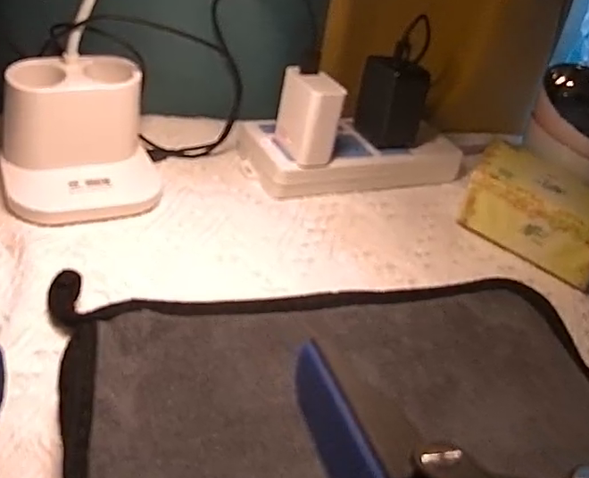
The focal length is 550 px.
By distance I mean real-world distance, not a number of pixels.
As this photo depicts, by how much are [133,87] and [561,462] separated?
13.31 inches

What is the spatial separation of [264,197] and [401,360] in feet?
0.532

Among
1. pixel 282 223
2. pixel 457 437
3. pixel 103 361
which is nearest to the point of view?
pixel 103 361

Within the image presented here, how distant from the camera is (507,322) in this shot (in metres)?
0.326

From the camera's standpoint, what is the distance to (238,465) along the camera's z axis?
209mm

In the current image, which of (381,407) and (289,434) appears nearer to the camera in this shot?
(381,407)

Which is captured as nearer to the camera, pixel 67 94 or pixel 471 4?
pixel 67 94

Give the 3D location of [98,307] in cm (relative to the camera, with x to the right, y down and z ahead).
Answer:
(-9.4, 3.4, 25.4)

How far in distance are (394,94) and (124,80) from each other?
0.663 feet

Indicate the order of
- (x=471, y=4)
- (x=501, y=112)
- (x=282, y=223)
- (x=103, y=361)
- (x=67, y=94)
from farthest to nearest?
(x=501, y=112)
(x=471, y=4)
(x=282, y=223)
(x=67, y=94)
(x=103, y=361)

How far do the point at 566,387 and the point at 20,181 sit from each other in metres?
0.362

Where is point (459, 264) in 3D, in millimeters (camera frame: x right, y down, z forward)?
(119, 19, 381)

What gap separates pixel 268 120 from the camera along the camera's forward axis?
1.474ft

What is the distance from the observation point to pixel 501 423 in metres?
0.259

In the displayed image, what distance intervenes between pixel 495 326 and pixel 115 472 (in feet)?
0.771

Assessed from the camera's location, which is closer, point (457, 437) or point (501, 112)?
point (457, 437)

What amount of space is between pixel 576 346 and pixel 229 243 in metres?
0.250

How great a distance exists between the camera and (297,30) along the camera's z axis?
0.410m

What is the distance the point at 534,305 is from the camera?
0.342m

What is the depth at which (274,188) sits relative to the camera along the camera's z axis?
1.276 ft

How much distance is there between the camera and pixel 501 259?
1.302 ft

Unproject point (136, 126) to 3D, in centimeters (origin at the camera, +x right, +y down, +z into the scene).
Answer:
(-10.6, -7.7, 35.6)

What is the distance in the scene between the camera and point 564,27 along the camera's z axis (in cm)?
52.7
